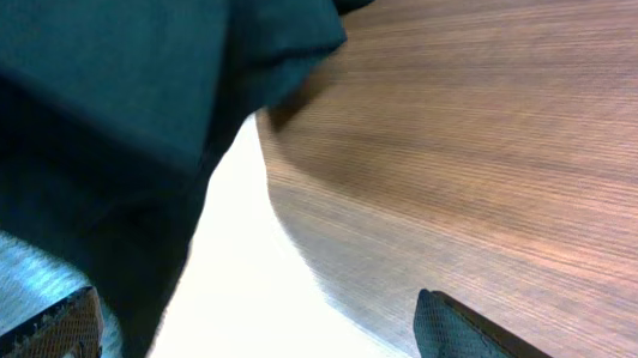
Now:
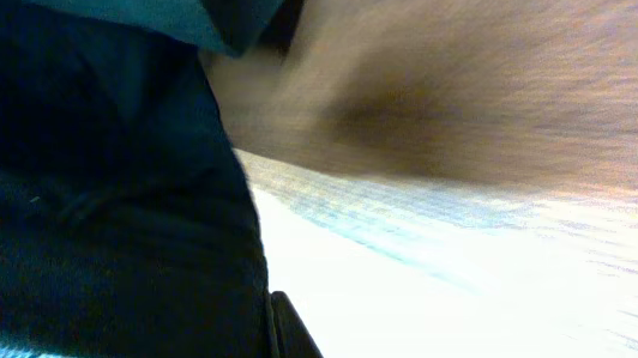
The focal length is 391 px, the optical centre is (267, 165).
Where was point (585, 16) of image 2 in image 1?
[512, 116]
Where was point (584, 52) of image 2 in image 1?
[510, 132]
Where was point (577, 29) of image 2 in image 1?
[508, 121]
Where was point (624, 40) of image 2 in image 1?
[526, 129]
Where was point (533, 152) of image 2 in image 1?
[483, 175]
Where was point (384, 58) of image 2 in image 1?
[409, 118]
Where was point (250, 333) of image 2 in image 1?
on the gripper
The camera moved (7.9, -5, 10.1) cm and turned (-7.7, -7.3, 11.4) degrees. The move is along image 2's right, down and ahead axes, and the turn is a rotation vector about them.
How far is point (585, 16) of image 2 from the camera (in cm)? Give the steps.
Match in image 1: (512, 116)
Lens distortion: small
Without the rotation = (512, 116) rotated by (7.7, 7.3, -11.4) degrees = (576, -6)
Parallax in y = -6 − 16 = -22 px
Pixels from centre = -6 − 165 = -171 px
Depth = (focal length × move down − pixels from centre × move ahead) ÷ parallax = (391 × (-5) − (-171) × 10.1) ÷ (-22) = (-1955 − (-1727.1)) ÷ (-22) = -227.9 ÷ (-22) = 10.4 cm
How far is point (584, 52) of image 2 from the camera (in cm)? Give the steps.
Match in image 1: (510, 132)
Lens distortion: small
Without the rotation = (510, 132) rotated by (7.7, 7.3, -11.4) degrees = (576, 13)
Parallax in y = 13 − 52 = -39 px
Pixels from centre = 13 − 165 = -152 px
Depth = (focal length × move down − pixels from centre × move ahead) ÷ parallax = (391 × (-5) − (-152) × 10.1) ÷ (-39) = (-1955 − (-1535.2)) ÷ (-39) = -419.8 ÷ (-39) = 10.8 cm
